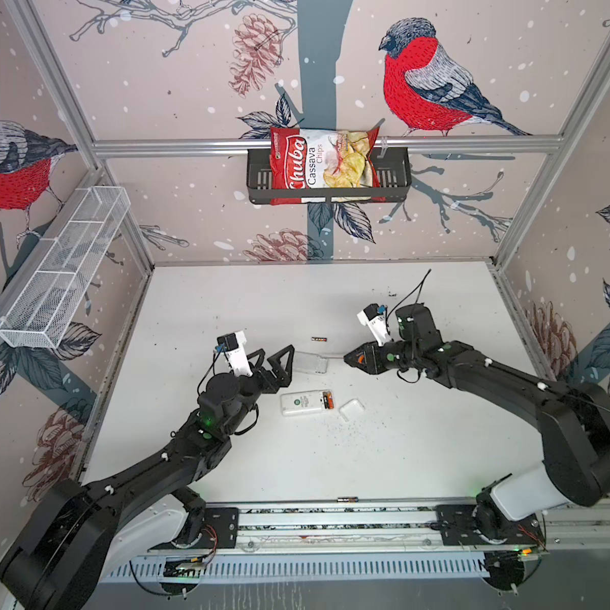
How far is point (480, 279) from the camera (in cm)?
119.5
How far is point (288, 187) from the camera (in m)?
0.899
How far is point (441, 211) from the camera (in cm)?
114.7
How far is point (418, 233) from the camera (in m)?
1.208
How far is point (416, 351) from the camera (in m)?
0.701
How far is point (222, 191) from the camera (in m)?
1.083
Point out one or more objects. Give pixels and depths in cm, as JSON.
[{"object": "red cassava chips bag", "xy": [300, 158], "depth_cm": 88.4}]
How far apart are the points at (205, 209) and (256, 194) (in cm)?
26.8
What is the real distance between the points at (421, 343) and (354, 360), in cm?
18.5
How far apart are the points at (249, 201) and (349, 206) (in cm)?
34.3
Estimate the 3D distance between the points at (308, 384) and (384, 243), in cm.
54.8
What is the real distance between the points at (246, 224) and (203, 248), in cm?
18.0
